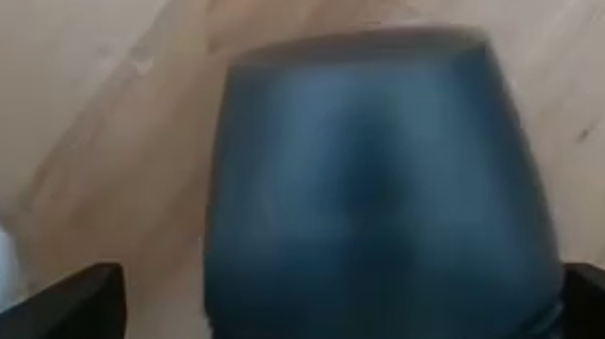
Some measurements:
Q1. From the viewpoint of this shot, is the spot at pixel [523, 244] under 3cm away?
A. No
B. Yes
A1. A.

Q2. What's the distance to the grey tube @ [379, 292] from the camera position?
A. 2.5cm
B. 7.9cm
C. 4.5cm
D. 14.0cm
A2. B.

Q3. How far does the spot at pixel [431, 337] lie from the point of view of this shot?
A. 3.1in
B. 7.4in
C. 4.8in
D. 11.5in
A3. A.

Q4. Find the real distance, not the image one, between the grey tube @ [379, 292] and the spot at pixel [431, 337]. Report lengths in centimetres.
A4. 0.8cm

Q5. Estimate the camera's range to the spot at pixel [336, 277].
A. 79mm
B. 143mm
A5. A.

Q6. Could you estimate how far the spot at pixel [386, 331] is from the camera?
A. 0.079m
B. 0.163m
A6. A.

